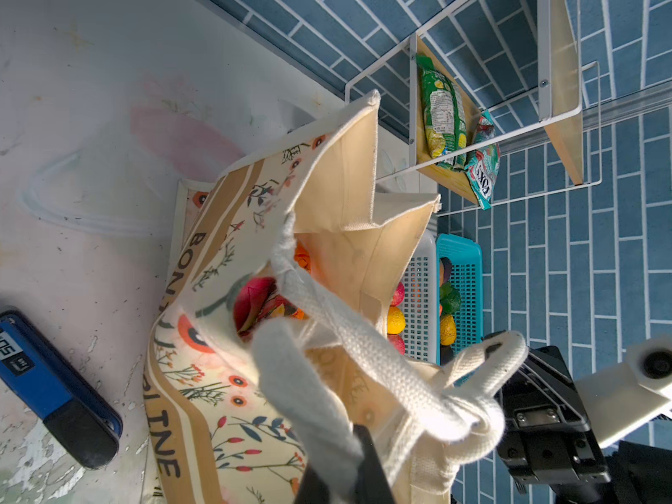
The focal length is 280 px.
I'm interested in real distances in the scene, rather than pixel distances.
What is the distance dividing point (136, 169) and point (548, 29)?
484 mm

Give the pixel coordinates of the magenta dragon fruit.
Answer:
(254, 300)

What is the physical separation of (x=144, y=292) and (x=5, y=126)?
0.593 ft

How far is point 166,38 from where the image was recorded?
0.375 meters

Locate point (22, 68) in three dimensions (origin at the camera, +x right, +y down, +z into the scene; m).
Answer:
(-0.295, -0.161, 0.286)

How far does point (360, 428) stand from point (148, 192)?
1.196ft

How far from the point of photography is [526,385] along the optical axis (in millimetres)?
213

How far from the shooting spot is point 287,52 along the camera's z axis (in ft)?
1.720

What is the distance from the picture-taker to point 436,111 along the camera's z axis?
1.472ft

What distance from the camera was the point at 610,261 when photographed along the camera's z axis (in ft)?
1.939

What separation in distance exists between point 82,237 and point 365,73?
1.666ft

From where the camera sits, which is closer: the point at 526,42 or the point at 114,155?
the point at 114,155

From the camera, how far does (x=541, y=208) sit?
0.692m

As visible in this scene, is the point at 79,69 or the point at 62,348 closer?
the point at 62,348

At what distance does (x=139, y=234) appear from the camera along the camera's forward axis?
33.2 cm

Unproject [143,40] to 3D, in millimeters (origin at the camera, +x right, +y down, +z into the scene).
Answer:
(-227, -231, 357)

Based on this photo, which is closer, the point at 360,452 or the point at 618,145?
the point at 360,452

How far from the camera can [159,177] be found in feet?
1.155
